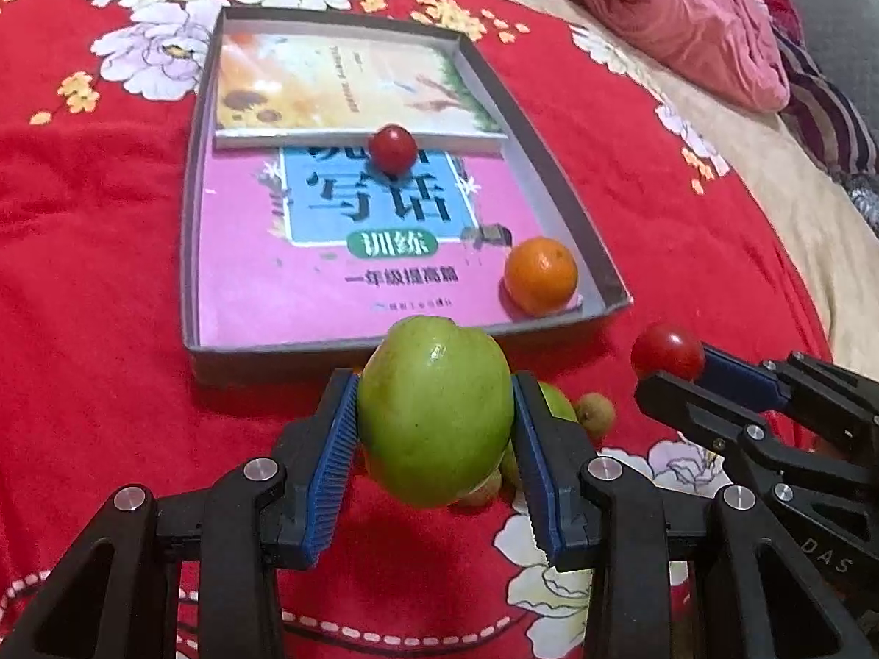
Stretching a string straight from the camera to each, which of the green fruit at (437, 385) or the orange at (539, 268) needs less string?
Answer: The green fruit.
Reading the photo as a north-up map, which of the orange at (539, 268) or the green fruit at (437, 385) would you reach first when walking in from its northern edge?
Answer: The orange.
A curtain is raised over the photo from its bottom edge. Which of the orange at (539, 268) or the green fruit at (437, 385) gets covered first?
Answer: The green fruit.
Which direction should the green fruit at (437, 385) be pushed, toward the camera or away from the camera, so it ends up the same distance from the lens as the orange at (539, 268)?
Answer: Away from the camera.
